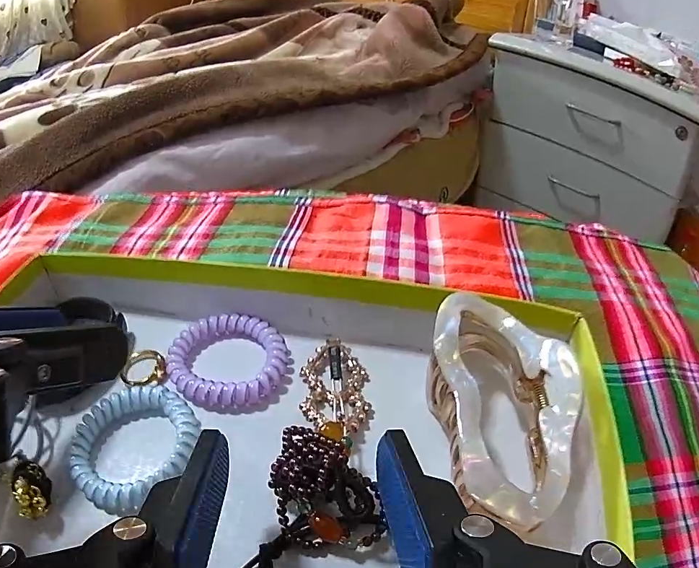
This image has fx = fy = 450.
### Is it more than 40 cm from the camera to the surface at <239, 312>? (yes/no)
no

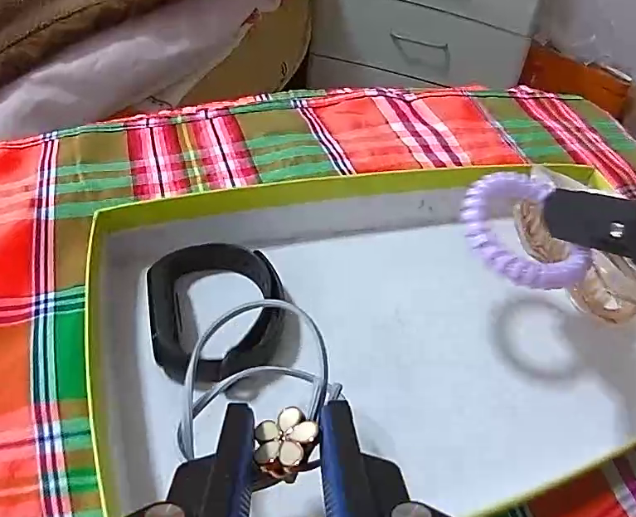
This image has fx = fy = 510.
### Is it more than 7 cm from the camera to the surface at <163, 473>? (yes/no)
yes

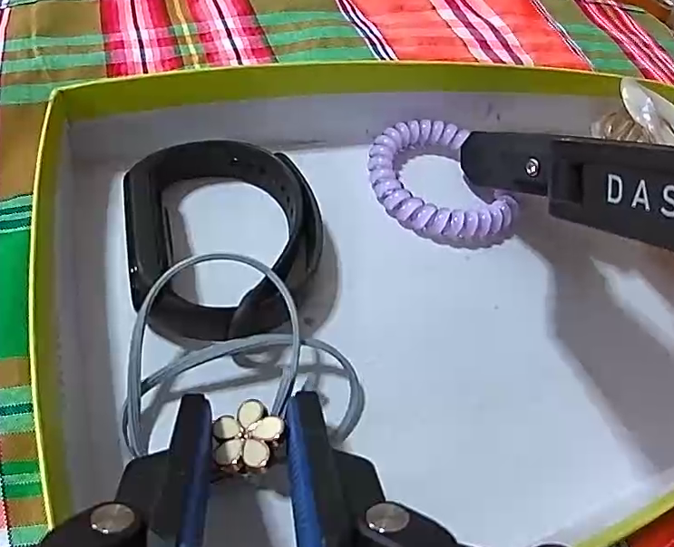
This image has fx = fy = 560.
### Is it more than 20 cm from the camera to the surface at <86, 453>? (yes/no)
no

